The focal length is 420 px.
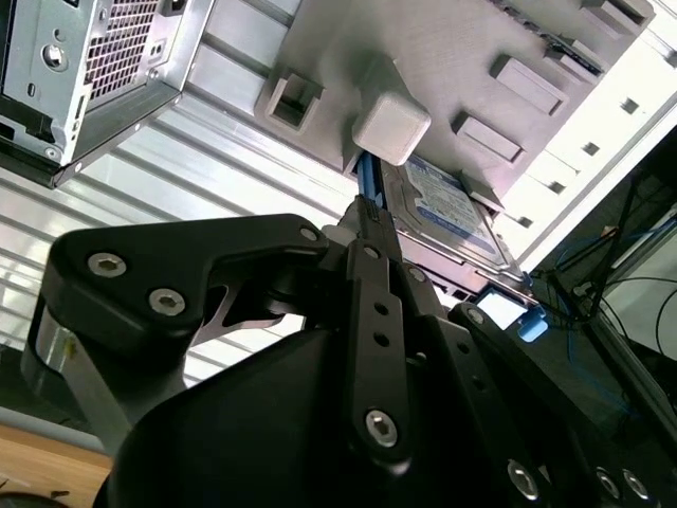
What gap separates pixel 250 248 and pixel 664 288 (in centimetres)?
154.1

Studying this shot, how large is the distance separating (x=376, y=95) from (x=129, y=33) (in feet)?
0.455

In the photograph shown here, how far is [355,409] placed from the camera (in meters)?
0.065

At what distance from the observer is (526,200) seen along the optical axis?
36.9 cm

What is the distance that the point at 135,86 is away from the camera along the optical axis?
264 millimetres

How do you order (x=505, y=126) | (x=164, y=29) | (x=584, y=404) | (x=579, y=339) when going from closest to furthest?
(x=164, y=29) < (x=505, y=126) < (x=579, y=339) < (x=584, y=404)

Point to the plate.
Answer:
(423,42)

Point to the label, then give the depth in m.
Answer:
[449,212], 0.269 m

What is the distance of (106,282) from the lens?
7.2 cm

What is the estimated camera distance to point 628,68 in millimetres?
308

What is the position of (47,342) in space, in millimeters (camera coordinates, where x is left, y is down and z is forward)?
(55, 17, 79)

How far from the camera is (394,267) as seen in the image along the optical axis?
126mm

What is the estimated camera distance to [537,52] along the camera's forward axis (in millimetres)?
297

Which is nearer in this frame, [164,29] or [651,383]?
[164,29]

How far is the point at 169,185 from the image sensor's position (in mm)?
367

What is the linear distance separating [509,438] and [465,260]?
15.7 cm

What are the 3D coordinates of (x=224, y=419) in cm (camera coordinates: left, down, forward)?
(1.7, 2.5, 6.2)

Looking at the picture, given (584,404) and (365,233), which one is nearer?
(365,233)

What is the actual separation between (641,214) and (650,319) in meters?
0.347
